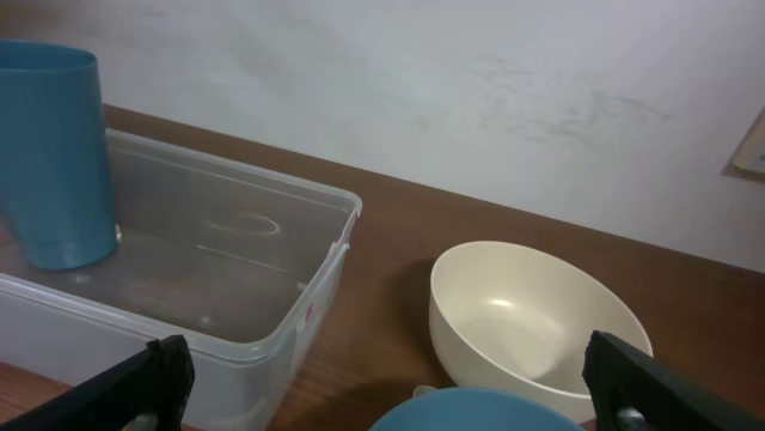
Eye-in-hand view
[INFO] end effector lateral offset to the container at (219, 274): Left 15.2 cm
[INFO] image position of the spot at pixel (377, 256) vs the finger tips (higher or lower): Higher
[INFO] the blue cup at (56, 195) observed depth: 29.2 cm
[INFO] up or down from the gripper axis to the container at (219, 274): Down
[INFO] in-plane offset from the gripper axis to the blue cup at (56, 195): Left 24.7 cm, then down 3.8 cm
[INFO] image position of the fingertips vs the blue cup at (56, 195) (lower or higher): Lower
